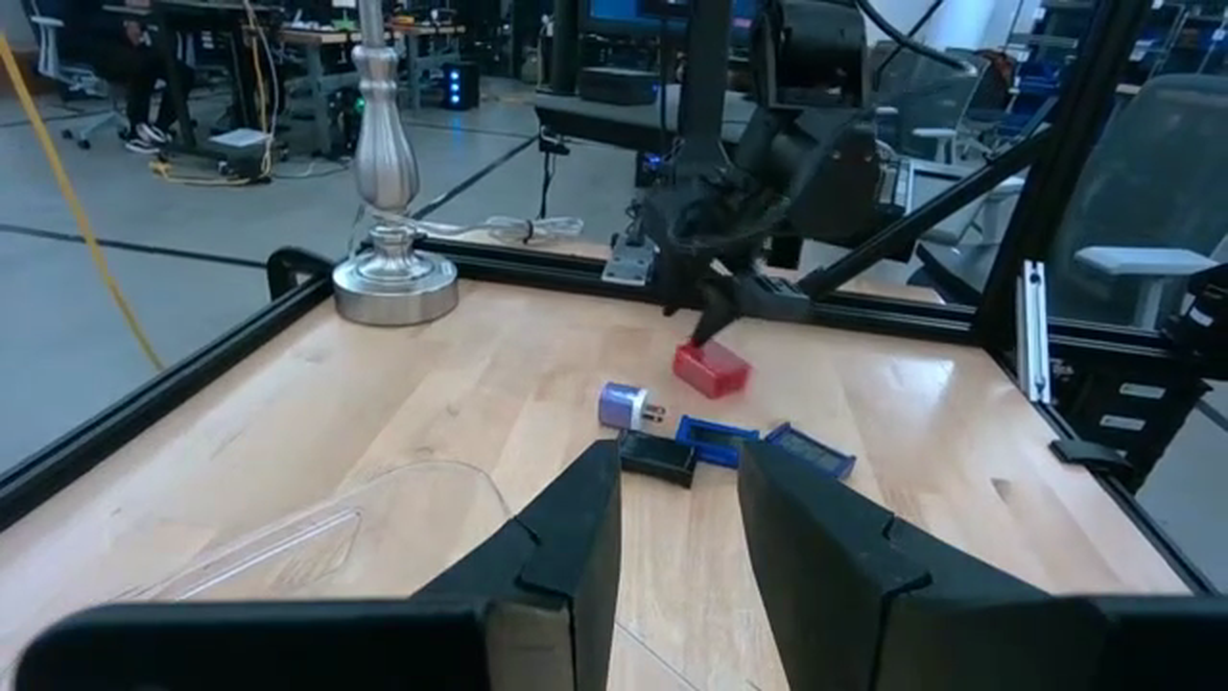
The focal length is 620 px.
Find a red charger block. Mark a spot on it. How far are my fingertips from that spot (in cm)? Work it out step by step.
Where the fingertips would meet: pixel (677, 461), depth ≈ 11.0 cm
Red charger block: pixel (710, 365), depth ≈ 55.7 cm
Forward = object depth - fingertip depth = 55.7 - 11.0 = 44.7 cm
Right of the fingertips ≈ 7.2 cm
Down from the fingertips ≈ -0.7 cm
Straight-line distance = √(forward² + right² + down²) = √(44.7² + 7.2² + (-0.7)²) = 45.3 cm
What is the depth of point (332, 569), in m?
0.35
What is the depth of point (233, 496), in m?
0.40
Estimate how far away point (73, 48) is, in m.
3.85
